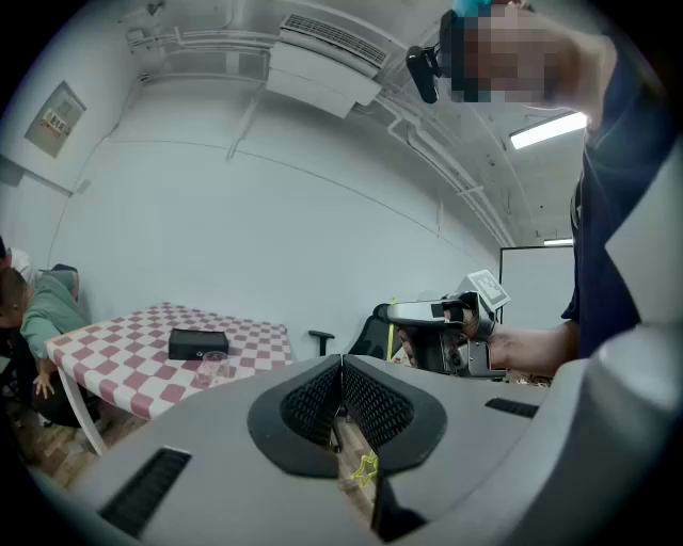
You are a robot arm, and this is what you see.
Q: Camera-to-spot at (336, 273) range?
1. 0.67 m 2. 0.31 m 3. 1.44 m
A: 3.
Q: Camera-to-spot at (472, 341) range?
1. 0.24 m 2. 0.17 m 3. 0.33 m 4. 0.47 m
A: 2.
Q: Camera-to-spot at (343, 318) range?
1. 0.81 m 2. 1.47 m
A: 2.
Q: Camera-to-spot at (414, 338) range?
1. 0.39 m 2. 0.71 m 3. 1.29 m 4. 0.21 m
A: 4.
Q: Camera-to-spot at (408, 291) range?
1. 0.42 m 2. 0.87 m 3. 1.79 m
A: 3.
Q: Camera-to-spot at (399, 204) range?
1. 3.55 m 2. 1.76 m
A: 2.
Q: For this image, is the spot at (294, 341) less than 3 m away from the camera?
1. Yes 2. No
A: 1.
